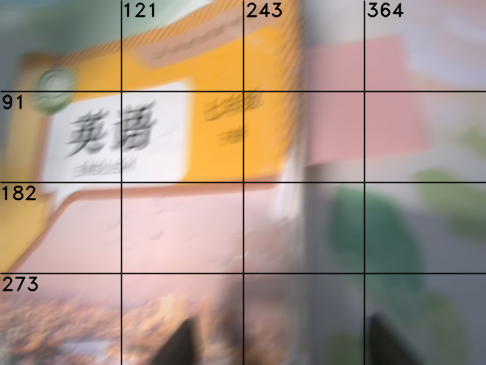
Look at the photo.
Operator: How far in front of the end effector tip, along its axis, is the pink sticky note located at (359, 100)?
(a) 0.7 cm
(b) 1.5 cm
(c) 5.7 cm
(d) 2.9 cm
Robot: (c) 5.7 cm
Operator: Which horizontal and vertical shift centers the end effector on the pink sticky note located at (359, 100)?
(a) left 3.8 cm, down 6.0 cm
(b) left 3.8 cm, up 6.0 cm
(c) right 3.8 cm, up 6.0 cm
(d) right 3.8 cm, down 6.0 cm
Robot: (c) right 3.8 cm, up 6.0 cm
